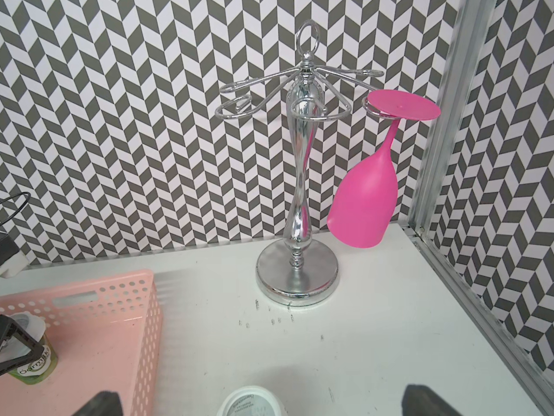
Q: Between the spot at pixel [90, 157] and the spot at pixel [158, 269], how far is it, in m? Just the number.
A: 0.225
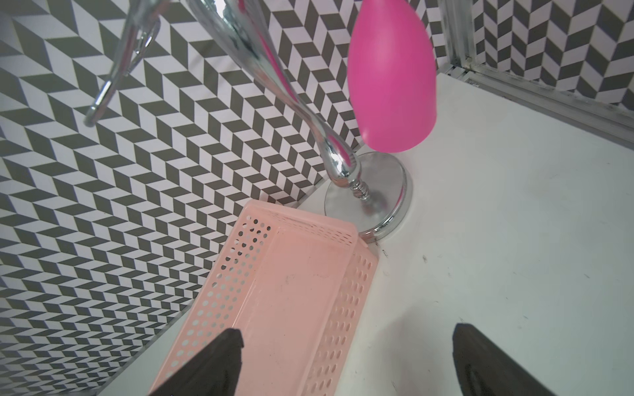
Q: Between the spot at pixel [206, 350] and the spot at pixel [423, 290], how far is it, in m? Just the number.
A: 0.245
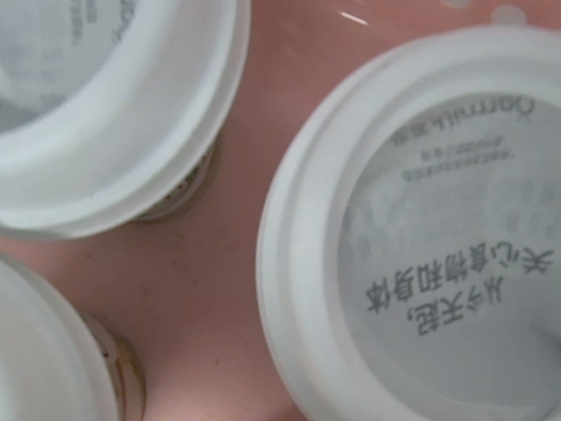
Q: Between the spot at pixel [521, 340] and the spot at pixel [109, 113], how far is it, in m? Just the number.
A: 0.073
